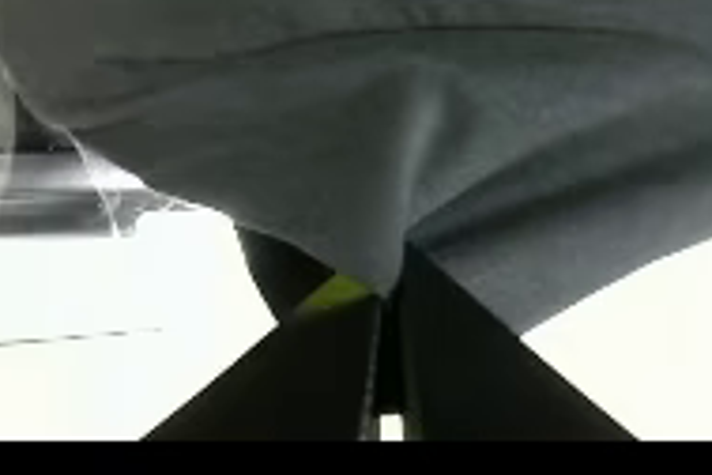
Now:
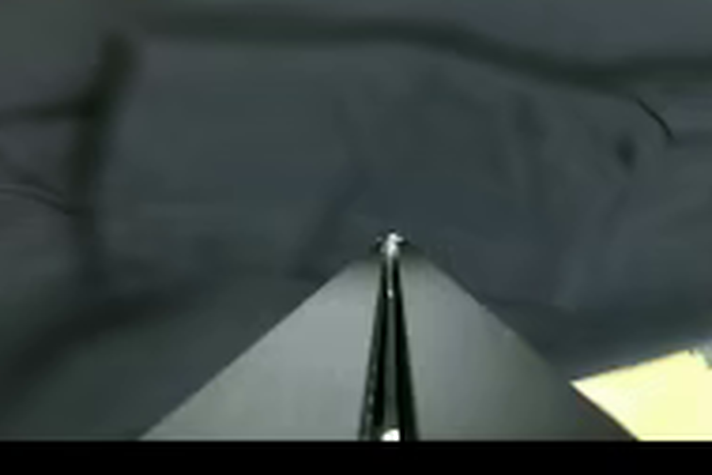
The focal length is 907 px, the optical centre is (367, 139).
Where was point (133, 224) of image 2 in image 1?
out of view
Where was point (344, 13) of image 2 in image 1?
out of view
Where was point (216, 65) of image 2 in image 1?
out of view
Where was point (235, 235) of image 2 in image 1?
out of view
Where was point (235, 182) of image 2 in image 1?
out of view
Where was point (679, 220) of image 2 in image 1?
out of view
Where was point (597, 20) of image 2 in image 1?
out of view
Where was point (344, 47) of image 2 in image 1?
out of view
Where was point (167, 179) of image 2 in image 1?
out of view
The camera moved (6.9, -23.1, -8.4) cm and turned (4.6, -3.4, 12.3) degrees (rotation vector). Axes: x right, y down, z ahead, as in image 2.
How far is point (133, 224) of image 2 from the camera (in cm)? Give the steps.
Same point in image 1: out of view, so can't triangulate
Depth by eye ≈ 28.2 cm
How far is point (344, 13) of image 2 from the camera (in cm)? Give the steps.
Same point in image 1: out of view, so can't triangulate
Depth by eye ≈ 28.5 cm
